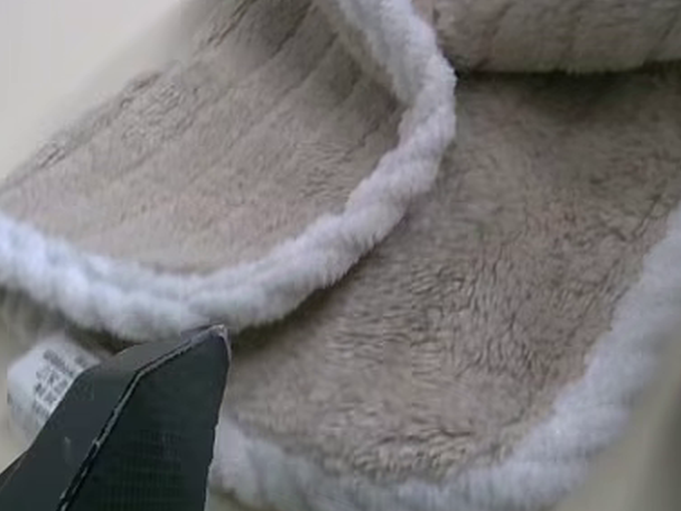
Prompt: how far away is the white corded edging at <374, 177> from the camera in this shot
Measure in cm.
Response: The white corded edging at <374, 177> lies at roughly 10.8 cm from the camera.

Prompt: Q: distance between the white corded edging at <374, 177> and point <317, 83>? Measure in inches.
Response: distance from the white corded edging at <374, 177> to point <317, 83> is roughly 1.5 in

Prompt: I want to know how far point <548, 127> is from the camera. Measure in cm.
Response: From where the picture was taken, point <548, 127> is about 11.5 cm away.

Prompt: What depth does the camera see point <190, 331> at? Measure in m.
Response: From the lens, point <190, 331> is about 0.097 m away.

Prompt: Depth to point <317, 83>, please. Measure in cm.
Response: The camera sees point <317, 83> at a depth of 13.8 cm.

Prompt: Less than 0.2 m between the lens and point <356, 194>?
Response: yes

